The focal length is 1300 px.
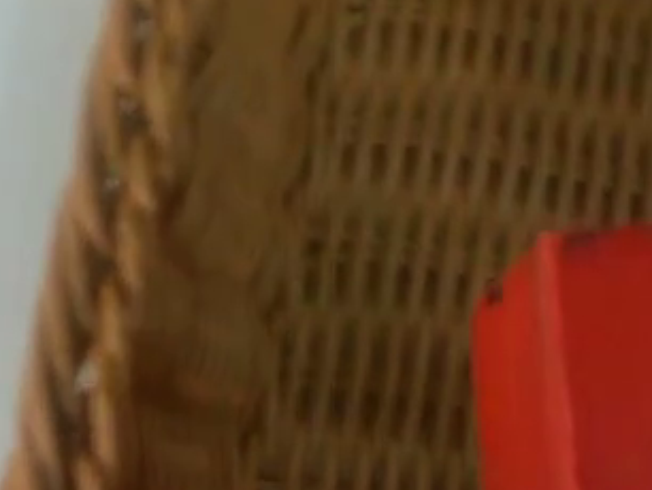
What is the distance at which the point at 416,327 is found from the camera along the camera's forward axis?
24.0 centimetres

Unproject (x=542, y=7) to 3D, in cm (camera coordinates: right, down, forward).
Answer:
(4.3, -4.8, 26.4)

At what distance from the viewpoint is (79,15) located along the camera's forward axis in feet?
0.859

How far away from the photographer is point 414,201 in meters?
0.248

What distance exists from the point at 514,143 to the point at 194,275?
79 millimetres

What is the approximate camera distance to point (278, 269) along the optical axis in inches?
9.38

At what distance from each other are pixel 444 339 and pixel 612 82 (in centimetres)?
6.4

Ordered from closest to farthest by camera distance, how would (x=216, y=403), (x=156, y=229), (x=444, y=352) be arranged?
(x=156, y=229), (x=216, y=403), (x=444, y=352)

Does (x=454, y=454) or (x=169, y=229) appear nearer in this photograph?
(x=169, y=229)

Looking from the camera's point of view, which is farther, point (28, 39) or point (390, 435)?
point (28, 39)

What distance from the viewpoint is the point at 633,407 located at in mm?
97

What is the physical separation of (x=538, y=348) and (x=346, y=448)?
0.133 m

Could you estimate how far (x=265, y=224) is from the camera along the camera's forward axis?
234 millimetres

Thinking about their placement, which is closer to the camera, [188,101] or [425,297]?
[188,101]

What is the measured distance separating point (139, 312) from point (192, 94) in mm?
36

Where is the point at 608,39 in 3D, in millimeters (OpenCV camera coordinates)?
(56, -41, 263)

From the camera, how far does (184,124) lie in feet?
0.637

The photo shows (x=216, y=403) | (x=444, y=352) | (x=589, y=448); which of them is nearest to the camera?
(x=589, y=448)

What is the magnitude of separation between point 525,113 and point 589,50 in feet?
0.065

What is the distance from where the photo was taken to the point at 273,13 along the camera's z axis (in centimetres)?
23.4

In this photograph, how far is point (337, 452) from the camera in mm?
232

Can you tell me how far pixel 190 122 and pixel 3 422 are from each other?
0.247ft

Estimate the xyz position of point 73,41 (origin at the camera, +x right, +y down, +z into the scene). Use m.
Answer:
(-0.050, -0.040, 0.260)
